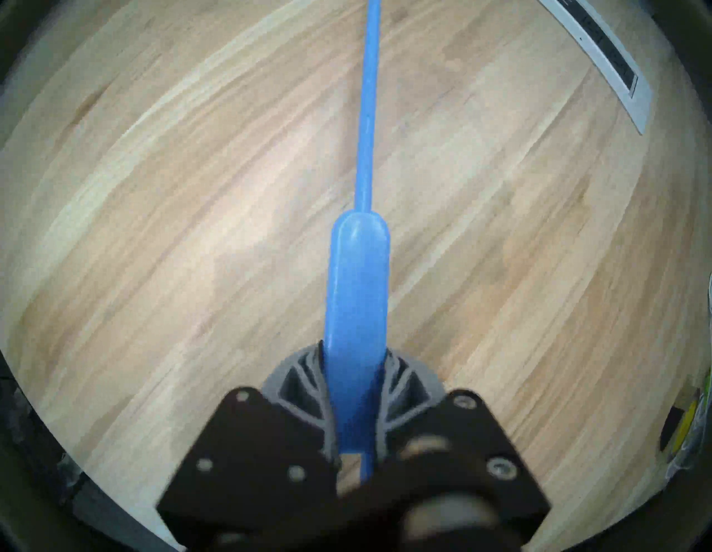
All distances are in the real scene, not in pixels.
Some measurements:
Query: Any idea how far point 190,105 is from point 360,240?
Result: About 11.6 cm.
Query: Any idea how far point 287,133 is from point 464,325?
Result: About 14.4 cm.
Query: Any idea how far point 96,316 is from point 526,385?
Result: About 25.6 cm.
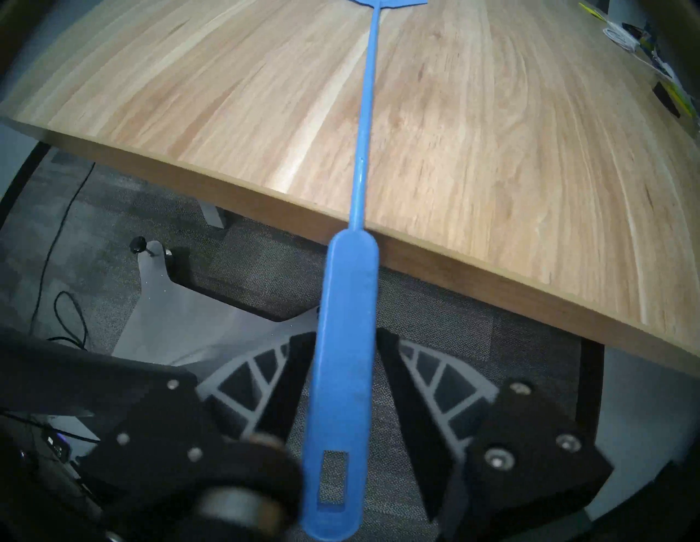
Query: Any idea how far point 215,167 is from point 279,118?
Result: About 4.8 cm.
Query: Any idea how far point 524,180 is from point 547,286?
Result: About 6.1 cm.
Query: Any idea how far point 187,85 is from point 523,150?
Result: About 22.8 cm.
